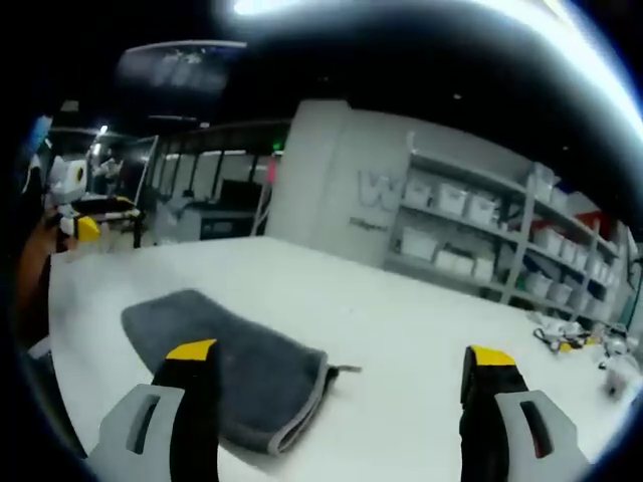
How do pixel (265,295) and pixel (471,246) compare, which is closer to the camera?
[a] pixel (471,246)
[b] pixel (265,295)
b

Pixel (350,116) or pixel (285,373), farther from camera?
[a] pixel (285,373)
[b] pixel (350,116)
b

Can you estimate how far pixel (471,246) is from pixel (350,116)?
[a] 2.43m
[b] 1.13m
a

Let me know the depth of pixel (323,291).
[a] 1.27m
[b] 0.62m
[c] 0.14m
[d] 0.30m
b

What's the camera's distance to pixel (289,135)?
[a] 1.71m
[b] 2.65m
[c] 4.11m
b

